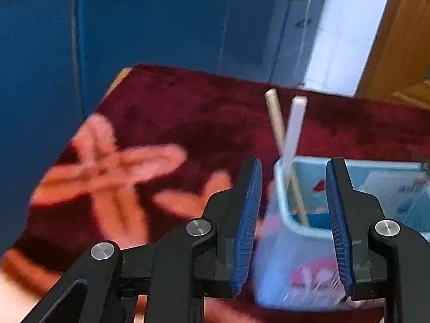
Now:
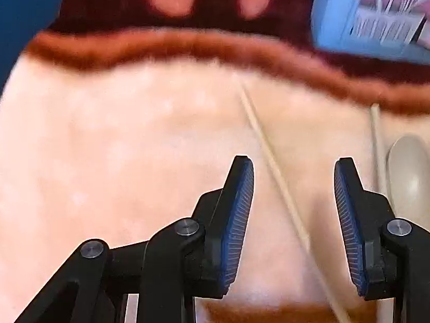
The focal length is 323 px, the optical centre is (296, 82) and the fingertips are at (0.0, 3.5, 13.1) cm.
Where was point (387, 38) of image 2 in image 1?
[318, 299]
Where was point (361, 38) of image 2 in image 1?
[294, 301]
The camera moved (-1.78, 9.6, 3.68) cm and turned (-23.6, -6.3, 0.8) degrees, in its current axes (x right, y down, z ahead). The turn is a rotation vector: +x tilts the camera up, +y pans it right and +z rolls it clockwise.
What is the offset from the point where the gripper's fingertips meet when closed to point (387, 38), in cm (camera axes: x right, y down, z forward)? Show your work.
Same point in image 1: (318, 299)
Lens distortion: too large to triangulate
Depth by eye ≈ 20.2 cm
Right of the camera ≈ 5.9 cm
Down from the camera ≈ -2.8 cm
From the fingertips = (right, down, depth) - fingertips = (5.9, -2.8, 20.2) - (0.0, 3.5, 13.1) = (5.9, -6.3, 7.1) cm
Between the fingers? no
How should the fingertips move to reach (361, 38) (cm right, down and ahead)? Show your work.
Same point in image 1: (294, 301)
Lens distortion: too large to triangulate
Depth by eye ≈ 20.5 cm
Right of the camera = (x - centre x) · depth / focal length = (361 - 296) · 20.5 / 323 = 4.1 cm
Down from the camera = (y - centre y) · depth / focal length = (38 - 82) · 20.5 / 323 = -2.8 cm
From the fingertips = (right, down, depth) - fingertips = (4.1, -2.8, 20.5) - (0.0, 3.5, 13.1) = (4.1, -6.3, 7.4) cm
Between the fingers? no
